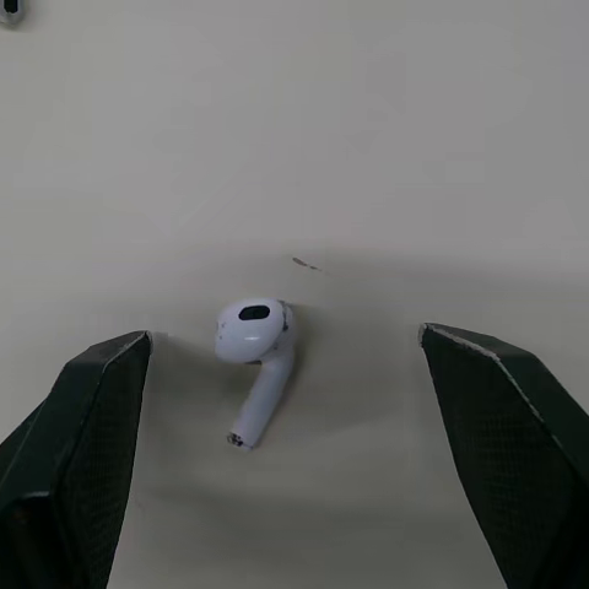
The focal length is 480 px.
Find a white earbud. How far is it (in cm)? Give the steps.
Pixel: (255, 328)
Edge pixels: (255, 300), (255, 446)
Apparent size = 446 - 300 = 146 px
Actual size: about 3.1 cm
Depth = focal length * actual size / apparent size = 480 * 3.1 / 146 = 10.2 cm
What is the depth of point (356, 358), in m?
0.107
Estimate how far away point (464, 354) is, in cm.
8.4
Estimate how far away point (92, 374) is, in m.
0.073
